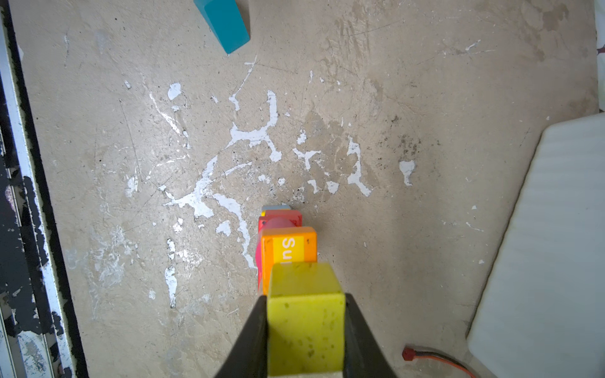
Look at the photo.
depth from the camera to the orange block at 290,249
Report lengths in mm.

107 millimetres

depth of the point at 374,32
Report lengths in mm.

249 millimetres

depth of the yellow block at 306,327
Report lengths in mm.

74 millimetres

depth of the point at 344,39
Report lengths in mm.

244 millimetres

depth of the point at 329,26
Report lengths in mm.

240 millimetres

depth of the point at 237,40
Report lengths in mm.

220 millimetres

